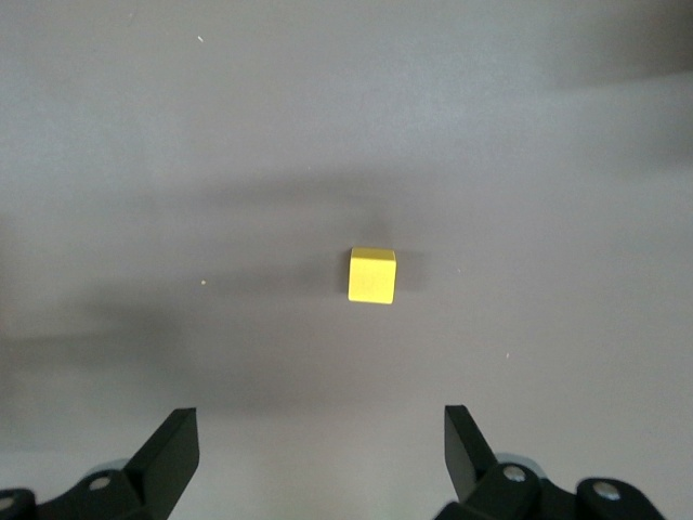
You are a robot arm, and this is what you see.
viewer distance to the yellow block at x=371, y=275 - 45.5 cm.
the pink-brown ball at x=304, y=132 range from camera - Not in this picture.
